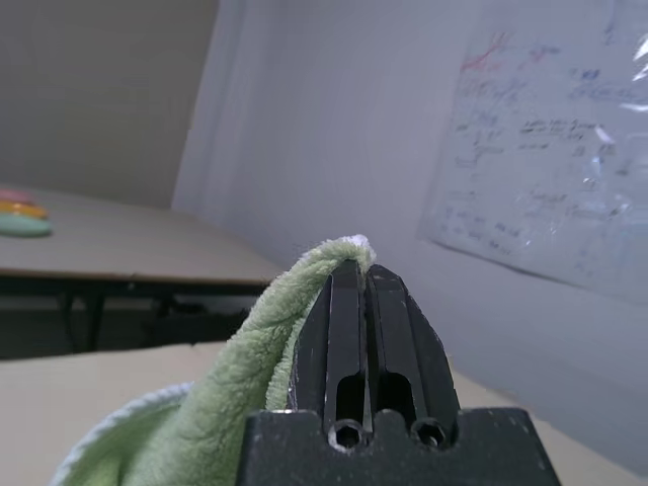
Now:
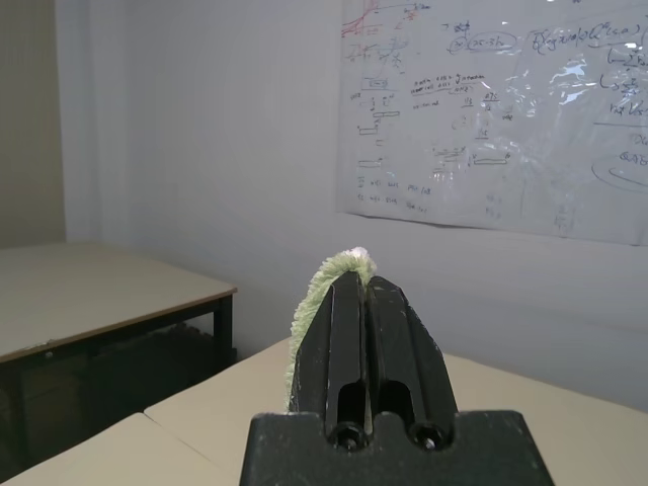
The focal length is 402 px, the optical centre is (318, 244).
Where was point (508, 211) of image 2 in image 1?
[603, 271]
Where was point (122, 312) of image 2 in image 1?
[196, 269]
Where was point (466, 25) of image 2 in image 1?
[594, 74]
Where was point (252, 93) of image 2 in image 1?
[364, 112]
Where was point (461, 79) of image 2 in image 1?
[577, 126]
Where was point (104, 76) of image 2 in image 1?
[243, 81]
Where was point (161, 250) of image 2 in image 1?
[247, 240]
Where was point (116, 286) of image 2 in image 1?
[199, 252]
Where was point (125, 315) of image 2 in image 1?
[197, 272]
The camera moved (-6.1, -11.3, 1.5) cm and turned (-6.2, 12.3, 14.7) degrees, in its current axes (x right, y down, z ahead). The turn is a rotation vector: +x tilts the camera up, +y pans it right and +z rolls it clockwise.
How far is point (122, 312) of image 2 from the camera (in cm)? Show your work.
Same point in image 1: (196, 269)
Lens distortion: small
Without the rotation = (196, 269) rotated by (6.2, -12.3, -14.7) degrees = (101, 271)
Disparity in y = 271 - 312 = -41 px
Pixels from centre = 271 - 244 = 27 px
Depth = (focal length * move down - pixels from centre * move ahead) / disparity = (402 * (-11.3) - 27 * 1.5) / (-41) = (-4542.6 - 40.5) / (-41) = -4583.1 / (-41) = 111.8 cm
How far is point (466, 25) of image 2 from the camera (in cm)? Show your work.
Same point in image 1: (594, 74)
Lens distortion: small
Without the rotation = (594, 74) rotated by (6.2, -12.3, -14.7) degrees = (442, -11)
Disparity in y = -11 - 25 = -36 px
Pixels from centre = -11 - 244 = -255 px
Depth = (focal length * move down - pixels from centre * move ahead) / disparity = (402 * (-11.3) - (-255) * 1.5) / (-36) = (-4542.6 - (-382.5)) / (-36) = -4160.1 / (-36) = 115.6 cm
